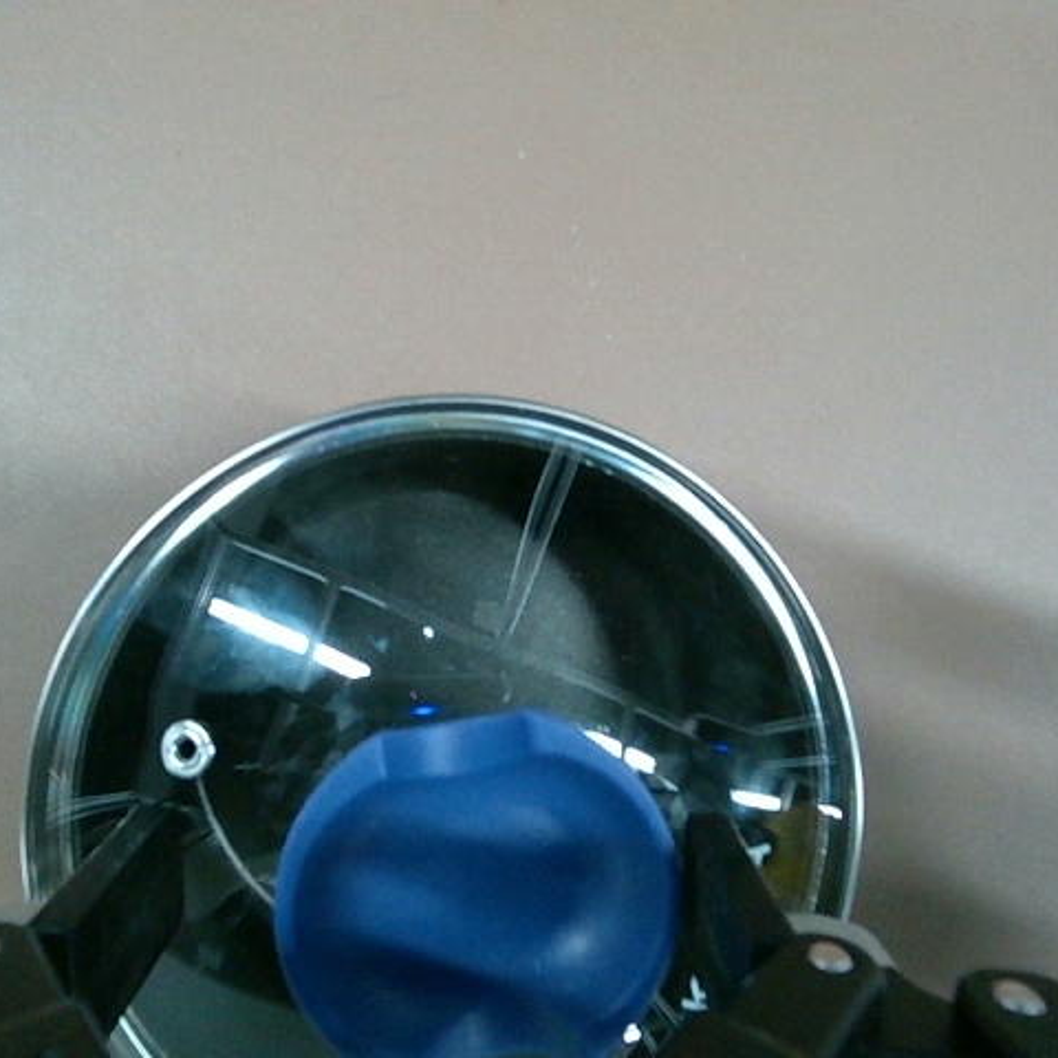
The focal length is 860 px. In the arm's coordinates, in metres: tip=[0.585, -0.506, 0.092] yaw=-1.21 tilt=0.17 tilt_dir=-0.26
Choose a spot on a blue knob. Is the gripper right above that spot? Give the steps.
Blue knob: at (477, 884)
Spot straight below the gripper: (433, 861)
Offset right in the image ≈ 0.006 m
Offset up in the image ≈ 0.006 m (measured parallel to the ground, though from here the point appears below the landing spot)
Image right, in the arm's axes = (cos(yaw), sin(yaw)) = (cos(-1.21), sin(-1.21)) = (0.353, -0.936)
Image up, in the arm's axes = (-sin(yaw), cos(yaw)) = (0.936, 0.353)
Move = offset right · image right + offset up · image up = 0.006 · (0.353, -0.936) + 0.006 · (0.936, 0.353) = (0.008, -0.003) m
New position = tip + move = (0.585, -0.506) + (0.008, -0.003) = (0.593, -0.509) m
Distance to move = √(0.008² + (-0.003)²) = 0.009 m
Lined up (within 0.02 m)? 0.009 < 0.02, so yes
